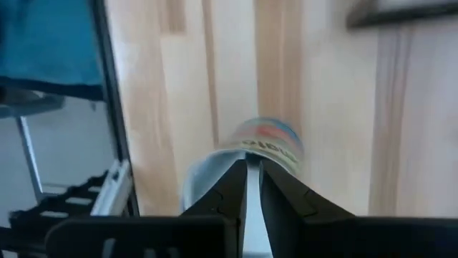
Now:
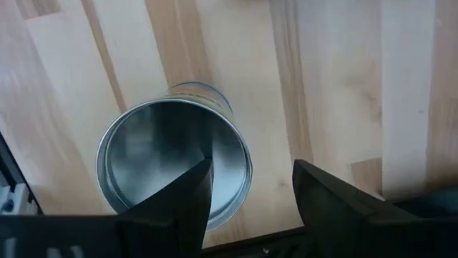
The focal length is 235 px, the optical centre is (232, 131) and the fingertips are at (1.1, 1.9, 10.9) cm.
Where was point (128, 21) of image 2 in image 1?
[237, 50]
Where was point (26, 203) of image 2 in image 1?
[126, 178]
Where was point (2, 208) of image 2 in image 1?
[112, 177]
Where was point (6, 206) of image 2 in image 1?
[114, 175]
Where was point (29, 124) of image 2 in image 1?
[143, 116]
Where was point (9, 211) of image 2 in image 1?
[115, 180]
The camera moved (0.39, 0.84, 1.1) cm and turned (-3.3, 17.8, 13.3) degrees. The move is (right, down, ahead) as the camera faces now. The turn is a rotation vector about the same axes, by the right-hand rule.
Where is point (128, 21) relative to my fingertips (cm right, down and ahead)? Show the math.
In image 1: (237, 50)
Lens distortion: small
Corrected for the turn = (237, 50) rotated by (3.3, -17.8, -13.3) degrees = (139, 39)
Shift in y = 39 - 21 = 18 px
Pixels from centre = 39 - 131 = -92 px
Depth = (focal length · move down - pixels from centre · move ahead) / shift = (235 · 0.84 - (-92) · 1.1) / 18 = (197.4 - (-101.2)) / 18 = 298.6 / 18 = 16.6 cm
Right of the camera = (x - centre x) · depth / focal length = (128 - 232) · 16.6 / 235 = -7.3 cm
Down from the camera = (y - centre y) · depth / focal length = (21 - 131) · 16.6 / 235 = -7.8 cm
From the fingertips = (right, down, depth) - fingertips = (-7.3, -7.8, 16.6) - (1.1, 1.9, 10.9) = (-8.4, -9.7, 5.7) cm
Between the fingers? no
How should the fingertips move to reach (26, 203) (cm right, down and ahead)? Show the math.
In image 1: (126, 178)
Lens distortion: small, but the point shifts too little to triangulate reliably
Depth by eye ≈ 19.9 cm
Right of the camera ≈ -17.6 cm
Down from the camera ≈ 6.2 cm
From the fingertips = (right, down, depth) - fingertips = (-17.6, 6.2, 19.9) - (1.1, 1.9, 10.9) = (-18.7, 4.3, 9.0) cm
Between the fingers? no
